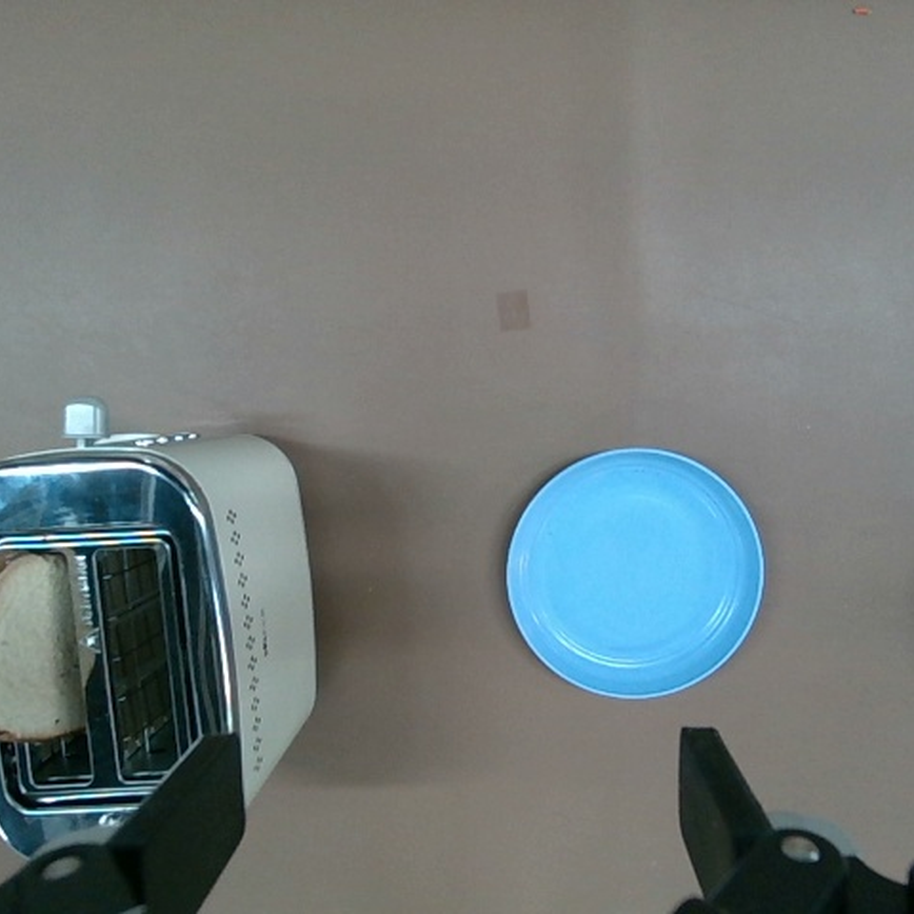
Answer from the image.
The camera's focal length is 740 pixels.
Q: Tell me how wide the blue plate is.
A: Around 19.9 centimeters.
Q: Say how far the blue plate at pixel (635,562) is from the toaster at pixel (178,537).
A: Around 33.6 centimeters.
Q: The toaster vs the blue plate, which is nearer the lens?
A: The toaster.
